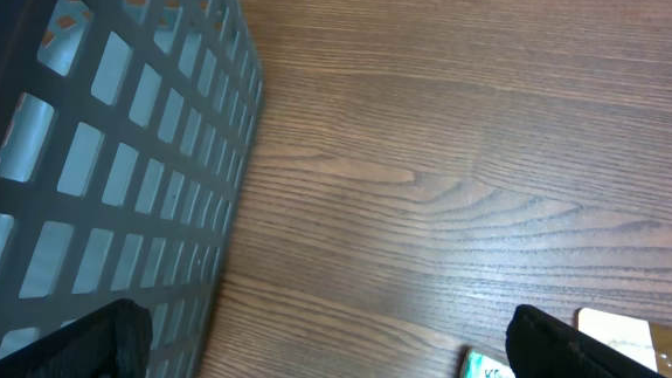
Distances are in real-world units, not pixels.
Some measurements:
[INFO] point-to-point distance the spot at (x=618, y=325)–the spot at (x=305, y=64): 33.1 cm
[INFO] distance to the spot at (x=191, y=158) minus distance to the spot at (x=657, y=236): -6.2 cm
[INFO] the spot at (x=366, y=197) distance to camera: 33.0 cm
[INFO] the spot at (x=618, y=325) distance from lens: 27.5 cm
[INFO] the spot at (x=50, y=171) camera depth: 12.8 cm
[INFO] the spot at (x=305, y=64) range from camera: 36.8 cm
